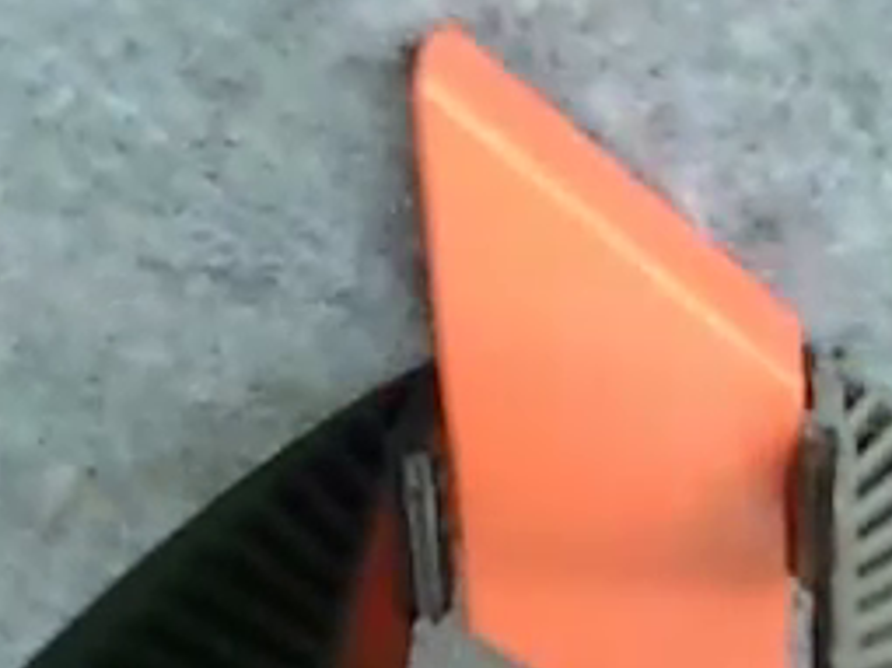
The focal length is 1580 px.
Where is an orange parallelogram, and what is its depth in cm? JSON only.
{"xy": [624, 386], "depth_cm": 11.2}
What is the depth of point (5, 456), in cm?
12.8
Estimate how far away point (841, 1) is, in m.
0.10
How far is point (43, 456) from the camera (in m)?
0.13
